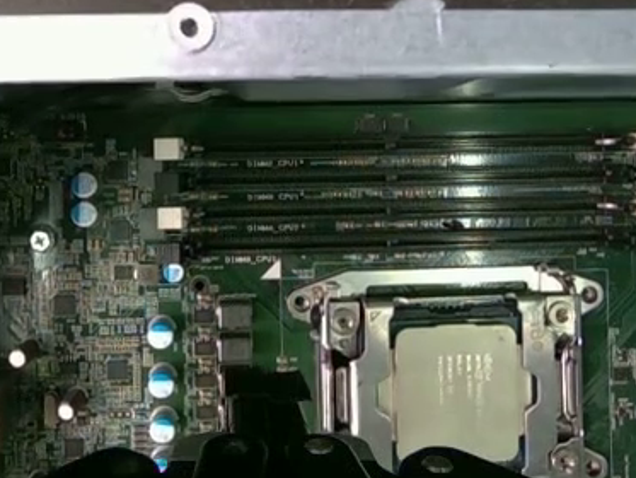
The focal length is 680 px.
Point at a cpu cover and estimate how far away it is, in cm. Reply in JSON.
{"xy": [353, 378], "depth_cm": 20.8}
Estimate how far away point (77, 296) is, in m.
0.213
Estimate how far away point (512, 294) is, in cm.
21.2
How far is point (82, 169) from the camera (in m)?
0.213
